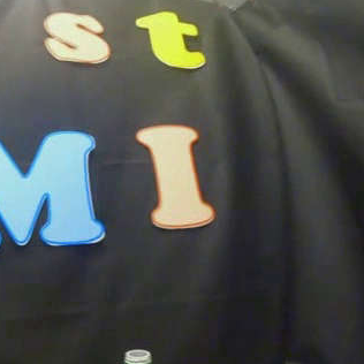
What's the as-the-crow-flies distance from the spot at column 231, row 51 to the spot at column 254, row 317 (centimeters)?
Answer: roughly 90.4 centimeters
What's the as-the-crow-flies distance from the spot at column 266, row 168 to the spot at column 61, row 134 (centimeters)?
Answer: roughly 54.9 centimeters
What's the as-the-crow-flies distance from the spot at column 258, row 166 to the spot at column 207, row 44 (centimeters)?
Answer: roughly 47.1 centimeters
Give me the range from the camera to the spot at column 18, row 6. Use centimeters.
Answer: roughly 93.4 centimeters
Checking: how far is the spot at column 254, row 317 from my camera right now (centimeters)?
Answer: roughly 92.9 centimeters
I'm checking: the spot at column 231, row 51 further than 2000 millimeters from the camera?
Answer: no
